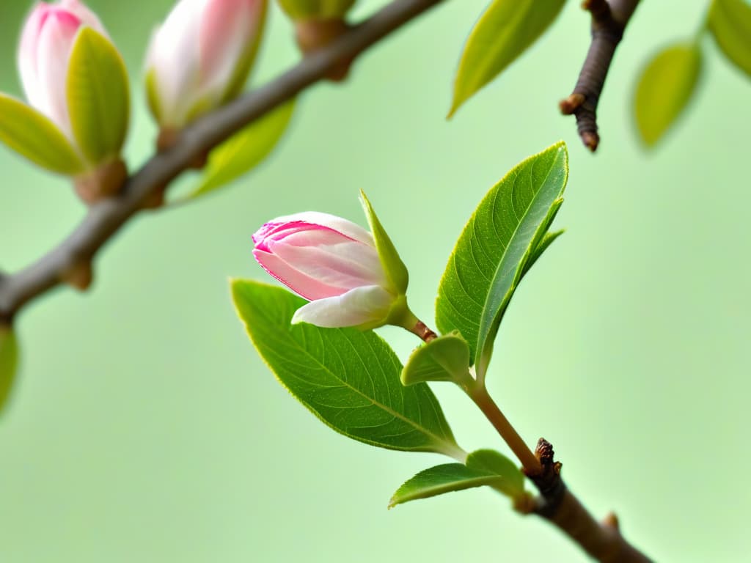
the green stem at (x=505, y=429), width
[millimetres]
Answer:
2 mm.
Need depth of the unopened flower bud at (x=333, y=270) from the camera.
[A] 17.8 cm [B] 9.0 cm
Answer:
[A]
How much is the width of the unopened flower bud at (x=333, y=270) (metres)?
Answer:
0.017 m.
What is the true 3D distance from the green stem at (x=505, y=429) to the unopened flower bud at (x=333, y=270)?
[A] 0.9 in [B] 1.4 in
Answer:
[B]
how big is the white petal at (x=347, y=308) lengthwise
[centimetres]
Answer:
1.5 cm.
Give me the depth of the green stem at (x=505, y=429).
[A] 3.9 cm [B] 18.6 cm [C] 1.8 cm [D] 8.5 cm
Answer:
[B]
